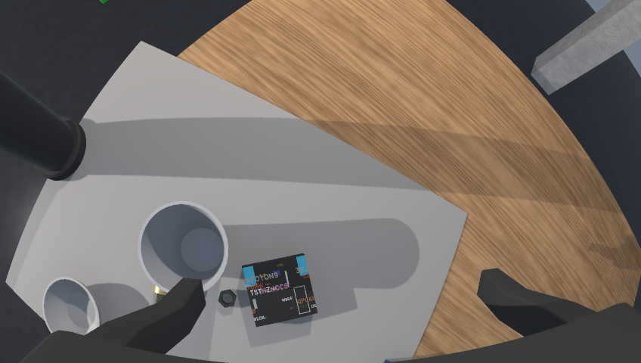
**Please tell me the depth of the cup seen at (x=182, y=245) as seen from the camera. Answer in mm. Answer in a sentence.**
It's roughly 338 mm from the lens.

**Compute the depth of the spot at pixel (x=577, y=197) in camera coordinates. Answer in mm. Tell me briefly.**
Looks like 509 mm.

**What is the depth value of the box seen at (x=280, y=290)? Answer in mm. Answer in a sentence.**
Its depth is about 329 mm.

